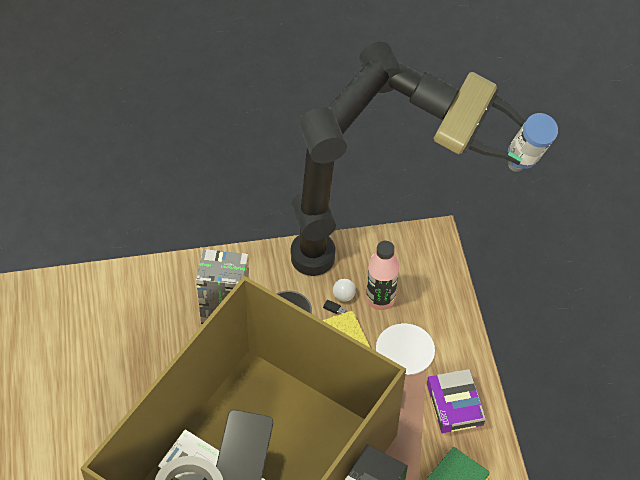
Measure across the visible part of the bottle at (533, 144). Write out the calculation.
Physical size ≈ 5.4 cm
Edge pixels: (518, 133), (543, 152)
Size in pixels = √((543 − 518)² + (152 − 133)²) = 31 px
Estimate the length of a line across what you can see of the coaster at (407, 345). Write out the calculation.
Physical size ≈ 9.9 cm
Edge pixels: (386, 329), (430, 363)
Size in pixels = √((430 − 386)² + (363 − 329)²) = 56 px
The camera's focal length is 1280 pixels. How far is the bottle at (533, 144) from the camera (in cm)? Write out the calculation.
Depth = focal length × physical size ÷ size in pixels = 1280 × 5.4 ÷ 31 = 223.0 cm
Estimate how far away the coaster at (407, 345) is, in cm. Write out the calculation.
Depth = focal length × physical size ÷ size in pixels = 1280 × 9.9 ÷ 56 = 226.3 cm
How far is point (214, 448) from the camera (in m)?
2.006
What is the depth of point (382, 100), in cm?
360.0
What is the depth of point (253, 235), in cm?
332.2
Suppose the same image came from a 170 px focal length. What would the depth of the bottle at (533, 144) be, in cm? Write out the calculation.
Depth = focal length × physical size ÷ size in pixels = 170 × 5.4 ÷ 31 = 29.6 cm
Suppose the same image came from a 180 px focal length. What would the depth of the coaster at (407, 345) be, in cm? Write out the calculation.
Depth = focal length × physical size ÷ size in pixels = 180 × 9.9 ÷ 56 = 31.8 cm
